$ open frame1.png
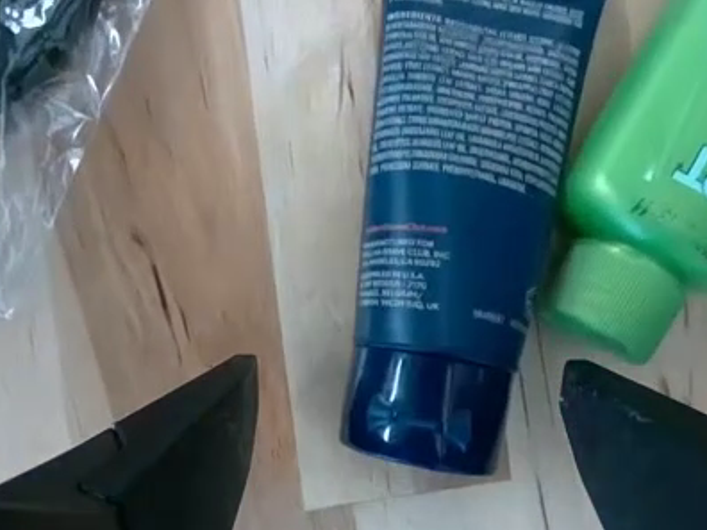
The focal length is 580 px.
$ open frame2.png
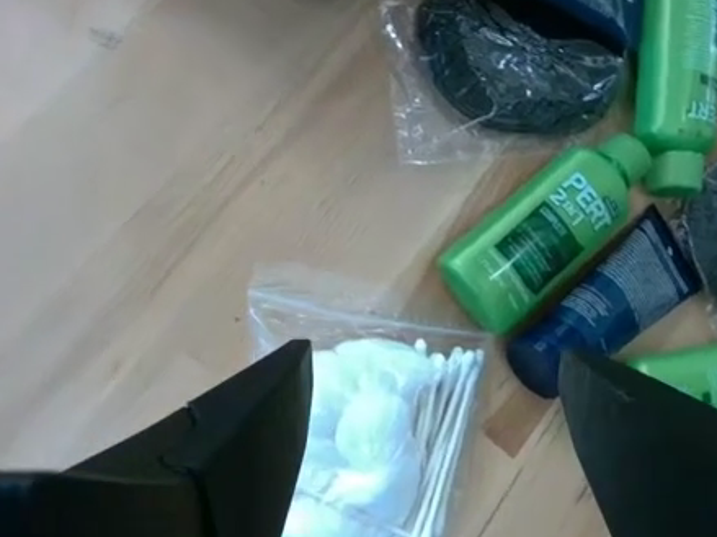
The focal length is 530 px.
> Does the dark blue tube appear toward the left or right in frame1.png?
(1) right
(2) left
1
